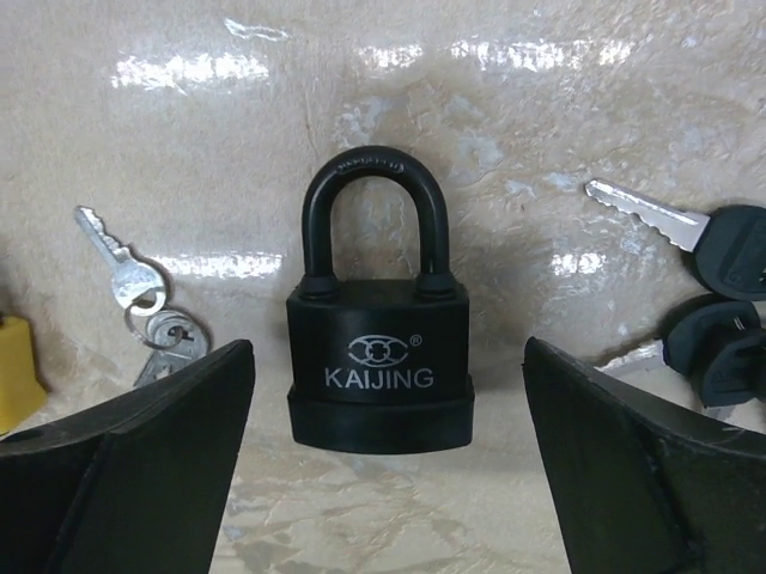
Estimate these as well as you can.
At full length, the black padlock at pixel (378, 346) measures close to 3.4 inches.
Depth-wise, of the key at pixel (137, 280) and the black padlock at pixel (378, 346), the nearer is the black padlock.
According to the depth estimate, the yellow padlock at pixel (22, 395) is 6.4 inches from the camera.
